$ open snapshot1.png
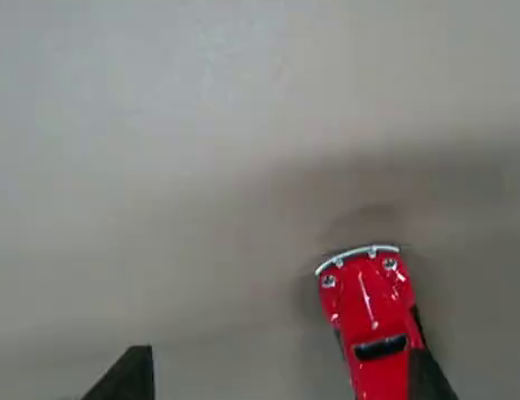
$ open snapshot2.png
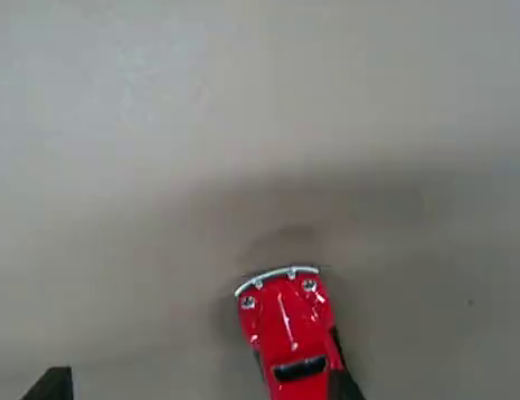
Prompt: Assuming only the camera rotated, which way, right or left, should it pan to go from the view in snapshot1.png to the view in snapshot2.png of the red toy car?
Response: right

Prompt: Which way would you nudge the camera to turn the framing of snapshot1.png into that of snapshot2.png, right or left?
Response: right

